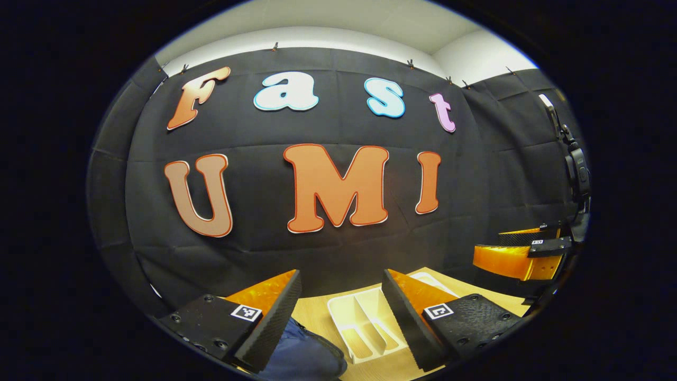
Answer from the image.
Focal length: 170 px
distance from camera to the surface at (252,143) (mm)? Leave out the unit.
448
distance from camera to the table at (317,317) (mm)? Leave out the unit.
453
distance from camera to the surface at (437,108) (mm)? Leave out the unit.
576
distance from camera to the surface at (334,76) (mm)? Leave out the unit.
480
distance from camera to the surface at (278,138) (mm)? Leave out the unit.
467
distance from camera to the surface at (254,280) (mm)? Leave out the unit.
489
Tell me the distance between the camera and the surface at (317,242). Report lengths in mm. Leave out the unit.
550
